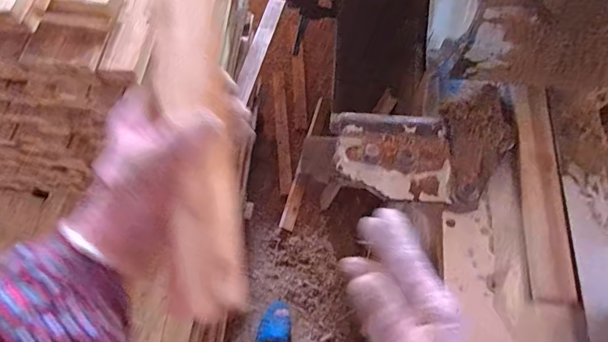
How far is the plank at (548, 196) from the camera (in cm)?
53.7
